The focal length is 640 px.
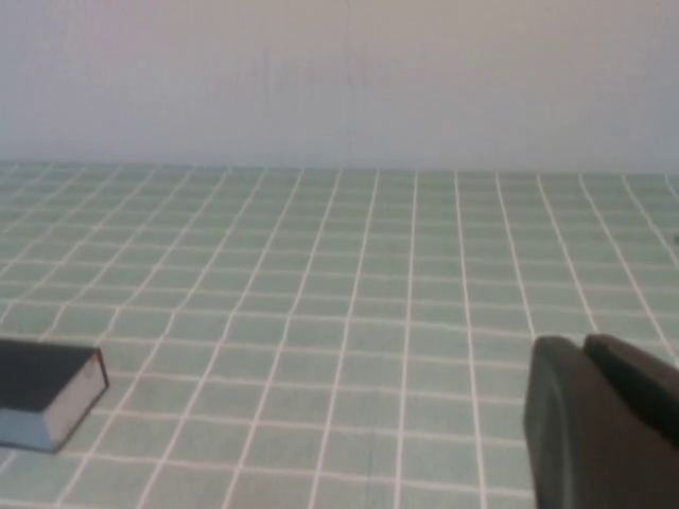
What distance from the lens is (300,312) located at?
1.887 ft

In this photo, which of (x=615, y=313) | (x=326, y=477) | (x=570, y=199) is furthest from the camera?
(x=570, y=199)

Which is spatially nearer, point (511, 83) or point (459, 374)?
point (459, 374)

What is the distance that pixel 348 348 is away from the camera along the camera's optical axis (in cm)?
52.4

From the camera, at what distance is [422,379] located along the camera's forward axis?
0.486 m

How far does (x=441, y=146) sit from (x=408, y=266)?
0.887 ft

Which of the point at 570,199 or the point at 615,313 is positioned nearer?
the point at 615,313

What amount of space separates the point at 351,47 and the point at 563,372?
0.757 metres

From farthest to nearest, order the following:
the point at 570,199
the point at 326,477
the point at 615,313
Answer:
the point at 570,199 → the point at 615,313 → the point at 326,477

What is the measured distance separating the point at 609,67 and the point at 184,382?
0.618 m

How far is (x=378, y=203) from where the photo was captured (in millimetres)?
784

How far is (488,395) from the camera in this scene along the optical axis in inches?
18.43

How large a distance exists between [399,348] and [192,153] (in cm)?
49.7

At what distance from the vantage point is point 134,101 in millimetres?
853

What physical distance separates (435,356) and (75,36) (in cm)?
62.2

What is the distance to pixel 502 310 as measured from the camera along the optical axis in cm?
56.6

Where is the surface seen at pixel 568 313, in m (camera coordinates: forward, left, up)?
(0.557, -0.199, -0.039)

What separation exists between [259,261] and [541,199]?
0.350 metres

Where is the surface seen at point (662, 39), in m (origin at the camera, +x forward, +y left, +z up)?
(0.751, -0.377, 0.265)

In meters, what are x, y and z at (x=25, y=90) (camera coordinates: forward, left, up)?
(0.861, 0.413, 0.236)

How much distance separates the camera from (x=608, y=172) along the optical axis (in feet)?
2.747

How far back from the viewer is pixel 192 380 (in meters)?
0.497

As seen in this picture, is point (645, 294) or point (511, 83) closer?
point (645, 294)
